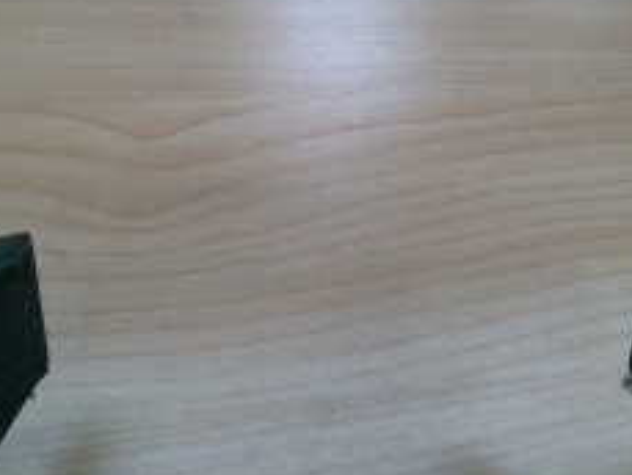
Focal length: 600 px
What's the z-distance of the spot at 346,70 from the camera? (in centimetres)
17.6 centimetres
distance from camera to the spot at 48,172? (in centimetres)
14.0 centimetres
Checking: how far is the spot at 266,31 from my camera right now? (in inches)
7.2 inches
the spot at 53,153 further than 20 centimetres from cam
no
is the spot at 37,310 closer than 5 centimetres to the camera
no
